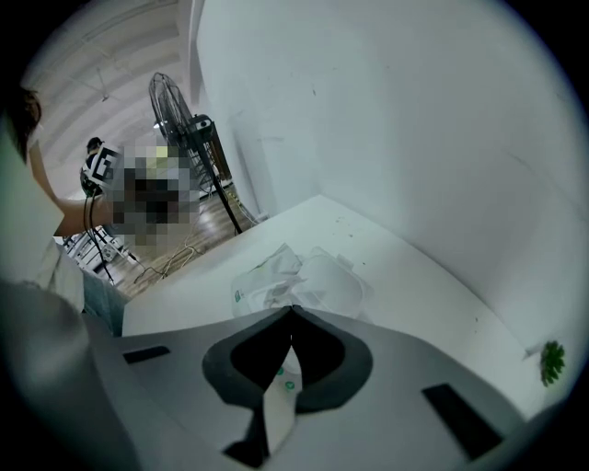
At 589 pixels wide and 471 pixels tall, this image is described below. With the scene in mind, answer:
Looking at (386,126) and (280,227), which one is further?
(280,227)

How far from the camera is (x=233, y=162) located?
3.676 ft

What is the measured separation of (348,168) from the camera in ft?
0.86

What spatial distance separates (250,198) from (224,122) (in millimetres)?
653

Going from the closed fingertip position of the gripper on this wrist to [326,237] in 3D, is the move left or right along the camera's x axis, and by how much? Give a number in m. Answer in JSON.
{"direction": "right", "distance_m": 0.065}

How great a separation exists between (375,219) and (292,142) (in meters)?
0.31

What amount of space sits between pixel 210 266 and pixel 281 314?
0.21 meters

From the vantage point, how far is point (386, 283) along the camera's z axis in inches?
7.07

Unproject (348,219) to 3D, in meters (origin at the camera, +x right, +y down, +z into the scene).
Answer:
(0.114, -0.040, 0.286)

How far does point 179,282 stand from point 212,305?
0.10 metres

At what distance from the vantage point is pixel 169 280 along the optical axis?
22.4 cm

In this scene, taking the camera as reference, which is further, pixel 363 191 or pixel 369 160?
pixel 363 191

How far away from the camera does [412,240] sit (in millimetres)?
209

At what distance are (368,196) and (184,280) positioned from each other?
399mm

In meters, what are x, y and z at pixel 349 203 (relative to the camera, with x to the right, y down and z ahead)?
(0.125, -0.080, 0.306)

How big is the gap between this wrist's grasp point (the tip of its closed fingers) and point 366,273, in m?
0.15

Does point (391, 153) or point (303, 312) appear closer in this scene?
point (303, 312)

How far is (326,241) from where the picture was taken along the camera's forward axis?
252 mm

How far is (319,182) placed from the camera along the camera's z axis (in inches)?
14.04

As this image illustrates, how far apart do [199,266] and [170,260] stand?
5.105 feet

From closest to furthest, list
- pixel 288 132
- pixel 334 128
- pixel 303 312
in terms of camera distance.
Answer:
pixel 303 312 < pixel 334 128 < pixel 288 132

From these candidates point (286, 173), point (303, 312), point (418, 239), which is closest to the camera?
point (303, 312)

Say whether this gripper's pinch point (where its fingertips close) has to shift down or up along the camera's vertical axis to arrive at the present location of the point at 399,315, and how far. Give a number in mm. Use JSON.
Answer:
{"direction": "down", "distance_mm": 50}

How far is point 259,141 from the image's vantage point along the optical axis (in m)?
0.51

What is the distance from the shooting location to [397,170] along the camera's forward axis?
0.18m

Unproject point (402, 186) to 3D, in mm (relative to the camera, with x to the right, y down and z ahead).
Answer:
(176, -85, 187)

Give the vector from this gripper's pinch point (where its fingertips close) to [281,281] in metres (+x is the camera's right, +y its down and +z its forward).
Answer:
(-0.011, 0.001, 0.062)
